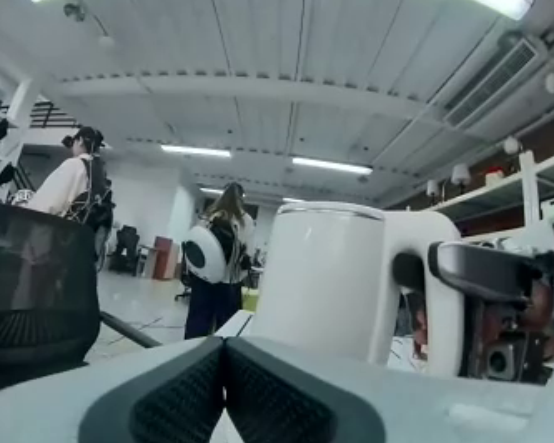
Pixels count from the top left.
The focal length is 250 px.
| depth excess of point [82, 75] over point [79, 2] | 3.6 ft |
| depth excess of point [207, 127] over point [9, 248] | 11.0 ft |
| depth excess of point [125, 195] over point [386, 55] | 8.2 ft |
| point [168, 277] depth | 16.7 ft |
